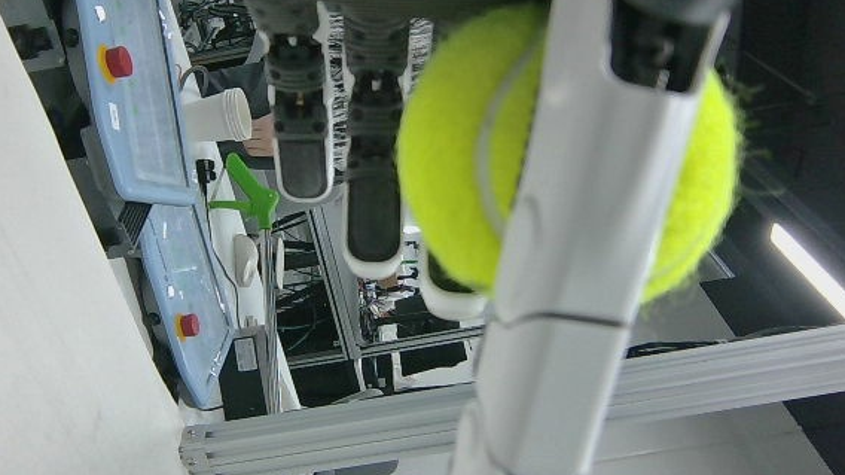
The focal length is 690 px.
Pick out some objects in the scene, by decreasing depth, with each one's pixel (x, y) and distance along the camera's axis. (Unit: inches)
1. green plastic clamp: [262, 201], 47.9 in
2. white cup: [225, 116], 39.8 in

